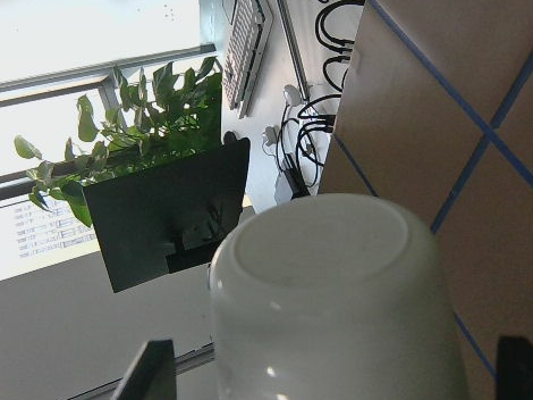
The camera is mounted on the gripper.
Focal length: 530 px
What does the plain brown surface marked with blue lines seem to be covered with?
It seems to be covered with smooth brown board or sheet material, though the exact material is hard to tell.
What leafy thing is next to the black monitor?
A green plant is next to the monitor.
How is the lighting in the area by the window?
Very bright and overexposed
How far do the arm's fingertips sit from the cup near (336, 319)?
2.2 cm
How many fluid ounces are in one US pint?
16 fluid ounces
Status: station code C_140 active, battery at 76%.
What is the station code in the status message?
The station code is C_140.
